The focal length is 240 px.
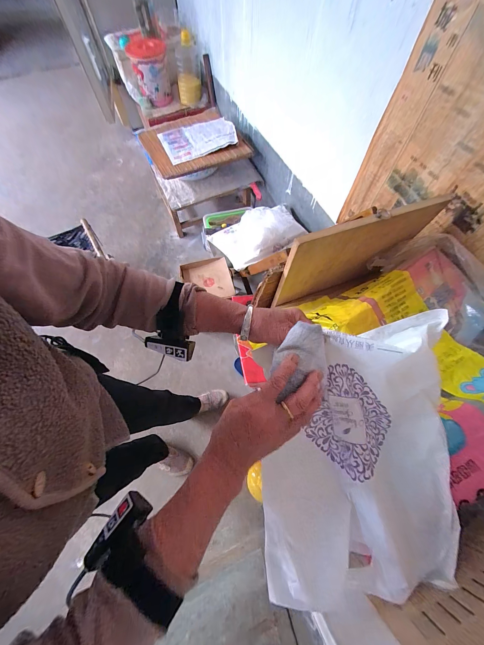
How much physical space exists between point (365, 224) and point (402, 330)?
9.95 inches

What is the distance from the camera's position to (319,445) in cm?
35.8

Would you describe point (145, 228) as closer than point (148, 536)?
No

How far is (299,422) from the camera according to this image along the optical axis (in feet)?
0.96

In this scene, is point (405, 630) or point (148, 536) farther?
point (405, 630)

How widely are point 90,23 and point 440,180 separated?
2.17 meters

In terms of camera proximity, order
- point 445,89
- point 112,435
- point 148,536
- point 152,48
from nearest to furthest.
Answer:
point 148,536 → point 112,435 → point 445,89 → point 152,48

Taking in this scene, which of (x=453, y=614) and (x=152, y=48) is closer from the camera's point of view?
(x=453, y=614)

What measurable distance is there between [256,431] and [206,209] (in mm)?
1465

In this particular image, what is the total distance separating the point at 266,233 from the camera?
945 mm

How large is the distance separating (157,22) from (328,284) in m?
2.22

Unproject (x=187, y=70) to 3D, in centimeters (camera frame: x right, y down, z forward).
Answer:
(-30.3, -140.9, 135.3)

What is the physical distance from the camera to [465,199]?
1.699 ft

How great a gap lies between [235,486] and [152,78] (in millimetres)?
1967

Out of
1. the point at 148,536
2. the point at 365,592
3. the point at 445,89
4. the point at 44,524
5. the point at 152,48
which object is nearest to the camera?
the point at 44,524

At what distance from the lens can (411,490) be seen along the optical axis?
331 mm

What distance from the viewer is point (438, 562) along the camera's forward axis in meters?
0.32

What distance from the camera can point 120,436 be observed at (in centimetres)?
44.6

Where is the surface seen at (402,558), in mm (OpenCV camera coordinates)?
(209, 307, 316)

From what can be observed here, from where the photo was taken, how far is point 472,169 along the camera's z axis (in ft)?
1.62

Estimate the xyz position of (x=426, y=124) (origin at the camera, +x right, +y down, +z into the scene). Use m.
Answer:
(0.409, -0.441, 0.538)

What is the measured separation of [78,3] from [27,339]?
226.7 centimetres

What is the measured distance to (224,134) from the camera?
121.2 cm
